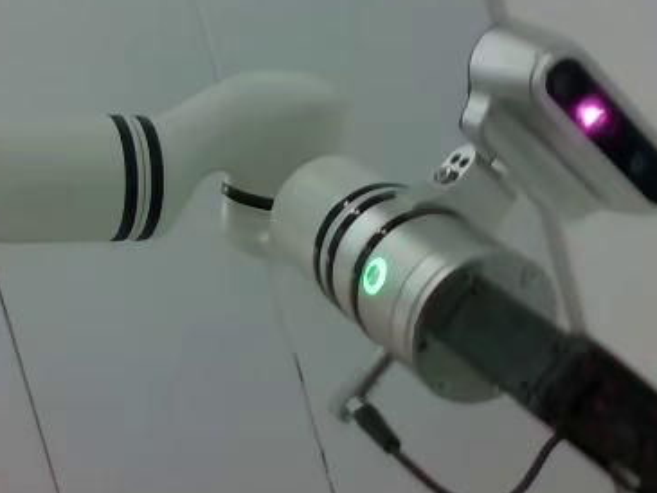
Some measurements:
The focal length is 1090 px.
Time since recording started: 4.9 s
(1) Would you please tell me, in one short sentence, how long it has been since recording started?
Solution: It has been 4.9 seconds since recording started.
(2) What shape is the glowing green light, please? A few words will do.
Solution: A ring
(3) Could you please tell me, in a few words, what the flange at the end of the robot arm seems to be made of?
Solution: Silvery metal
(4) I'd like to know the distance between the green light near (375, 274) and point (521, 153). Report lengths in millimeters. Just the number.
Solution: 95
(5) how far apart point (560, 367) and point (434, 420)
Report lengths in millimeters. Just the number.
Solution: 1052
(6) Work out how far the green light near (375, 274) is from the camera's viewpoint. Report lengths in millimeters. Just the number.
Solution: 389
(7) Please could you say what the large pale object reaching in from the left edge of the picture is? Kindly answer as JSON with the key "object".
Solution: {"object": "robot arm"}
